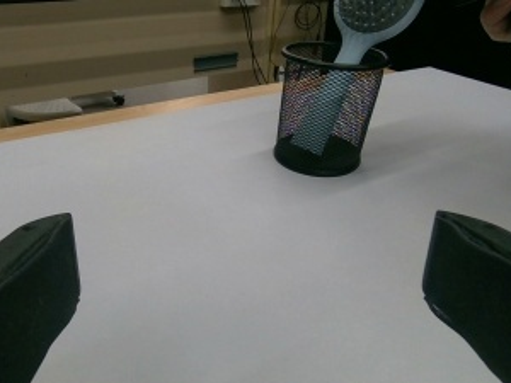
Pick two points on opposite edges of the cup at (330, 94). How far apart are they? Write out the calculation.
True span ~ 12.3 cm
Opposite edges: (321, 176), (336, 42)
Apparent span = sqrt((336 - 321)**2 + (176 - 42)**2) = 135 px
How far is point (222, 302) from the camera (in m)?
0.214
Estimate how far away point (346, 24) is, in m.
0.311
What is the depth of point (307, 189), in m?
0.314
